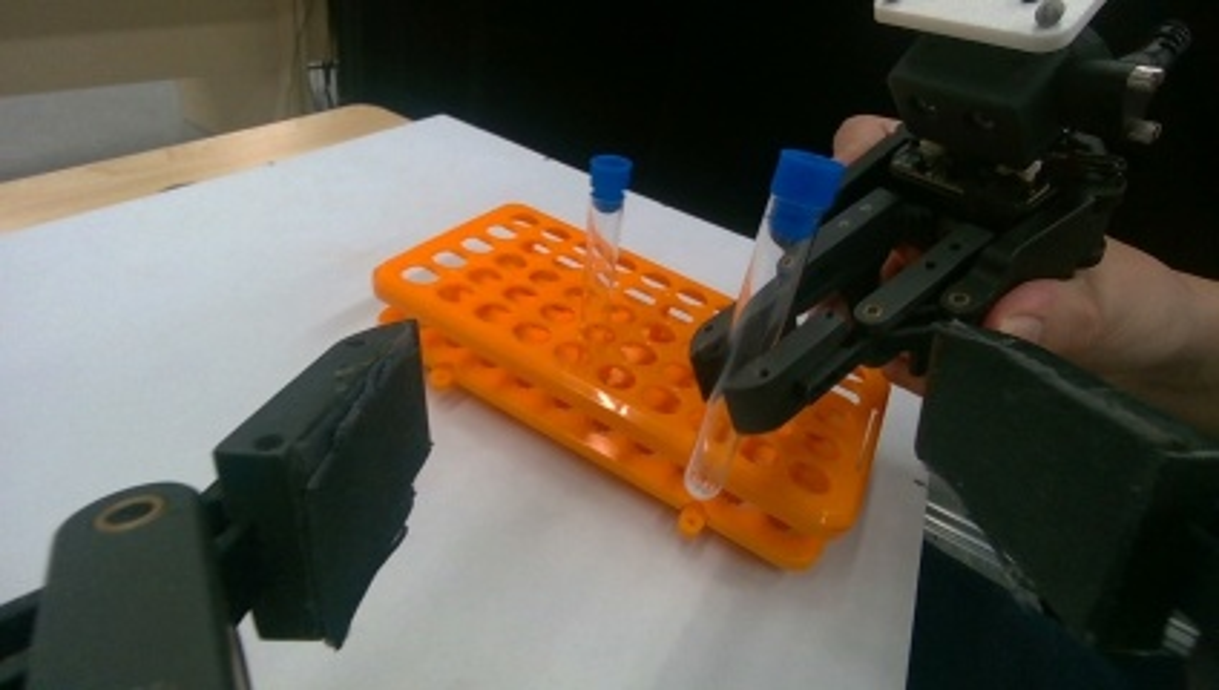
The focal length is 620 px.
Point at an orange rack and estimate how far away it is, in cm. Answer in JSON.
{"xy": [585, 378], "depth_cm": 26.8}
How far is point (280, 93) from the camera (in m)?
1.648
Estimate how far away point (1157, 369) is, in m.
0.227
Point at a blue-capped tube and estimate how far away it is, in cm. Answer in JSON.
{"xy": [806, 179], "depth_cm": 14.8}
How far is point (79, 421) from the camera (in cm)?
25.7
